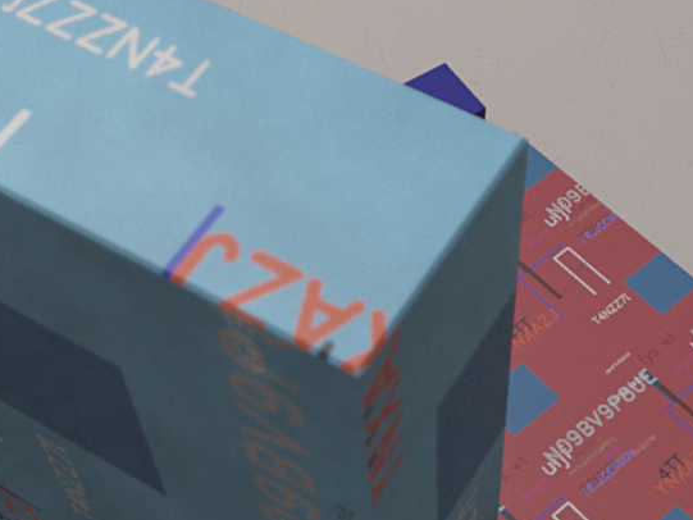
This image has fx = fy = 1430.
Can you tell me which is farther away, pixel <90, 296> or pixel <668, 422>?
pixel <668, 422>
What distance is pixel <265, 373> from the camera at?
231 mm
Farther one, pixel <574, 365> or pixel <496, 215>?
pixel <574, 365>
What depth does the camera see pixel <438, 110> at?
240 mm
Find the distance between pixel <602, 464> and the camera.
509 mm
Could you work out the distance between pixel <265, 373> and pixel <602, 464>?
302 mm
